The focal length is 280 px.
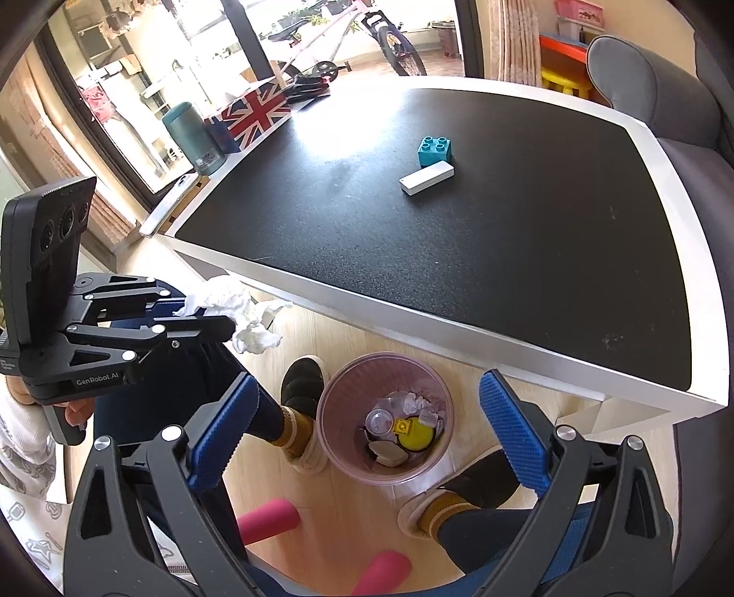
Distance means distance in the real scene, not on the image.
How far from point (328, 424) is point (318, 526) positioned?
31.4 cm

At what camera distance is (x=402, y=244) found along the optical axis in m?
0.23

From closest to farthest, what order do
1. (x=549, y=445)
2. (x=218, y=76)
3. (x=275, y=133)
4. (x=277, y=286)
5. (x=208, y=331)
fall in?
(x=549, y=445)
(x=208, y=331)
(x=277, y=286)
(x=275, y=133)
(x=218, y=76)

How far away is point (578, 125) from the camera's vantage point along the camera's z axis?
0.28m

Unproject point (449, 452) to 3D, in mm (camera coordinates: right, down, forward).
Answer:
(174, 322, 511)

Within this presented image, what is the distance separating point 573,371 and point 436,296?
0.391ft

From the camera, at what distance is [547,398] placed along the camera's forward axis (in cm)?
50.4

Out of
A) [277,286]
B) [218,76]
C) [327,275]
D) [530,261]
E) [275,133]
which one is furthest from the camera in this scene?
[218,76]

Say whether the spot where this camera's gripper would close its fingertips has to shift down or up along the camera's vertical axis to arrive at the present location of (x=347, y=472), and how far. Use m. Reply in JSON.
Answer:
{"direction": "down", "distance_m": 0.219}

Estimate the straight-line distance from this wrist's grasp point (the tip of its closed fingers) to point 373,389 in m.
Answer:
0.44

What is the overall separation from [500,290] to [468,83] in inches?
18.57

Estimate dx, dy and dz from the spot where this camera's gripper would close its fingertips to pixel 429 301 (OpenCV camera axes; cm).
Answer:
(4.4, -3.4, 7.0)

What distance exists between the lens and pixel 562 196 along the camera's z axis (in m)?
0.22

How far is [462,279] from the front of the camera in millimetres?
202

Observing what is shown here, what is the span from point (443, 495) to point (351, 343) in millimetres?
417

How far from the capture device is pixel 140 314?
14.9 cm

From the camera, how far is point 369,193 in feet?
0.91

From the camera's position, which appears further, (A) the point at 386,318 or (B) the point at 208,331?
(A) the point at 386,318

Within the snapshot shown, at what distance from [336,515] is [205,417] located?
0.60m

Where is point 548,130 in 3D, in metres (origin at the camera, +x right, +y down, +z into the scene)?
(0.252, -0.232, 0.278)

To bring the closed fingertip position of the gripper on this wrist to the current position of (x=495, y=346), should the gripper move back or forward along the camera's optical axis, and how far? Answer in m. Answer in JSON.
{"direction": "forward", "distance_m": 0.053}

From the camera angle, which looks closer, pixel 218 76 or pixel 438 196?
pixel 438 196

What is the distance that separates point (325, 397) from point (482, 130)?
0.46 m

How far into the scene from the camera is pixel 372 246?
0.785ft

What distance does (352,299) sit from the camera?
0.23m

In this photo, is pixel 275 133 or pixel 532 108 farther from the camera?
pixel 275 133

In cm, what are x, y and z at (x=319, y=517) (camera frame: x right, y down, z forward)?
(-10.6, 49.4, 48.8)
